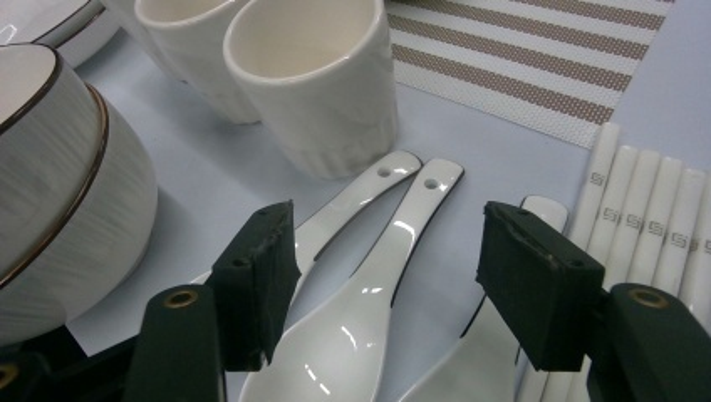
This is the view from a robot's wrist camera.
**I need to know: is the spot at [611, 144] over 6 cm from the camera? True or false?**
True

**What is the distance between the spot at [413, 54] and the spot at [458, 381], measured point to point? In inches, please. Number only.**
7

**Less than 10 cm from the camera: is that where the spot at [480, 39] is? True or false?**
False

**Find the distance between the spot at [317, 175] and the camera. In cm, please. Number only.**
18

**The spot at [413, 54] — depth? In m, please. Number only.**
0.21

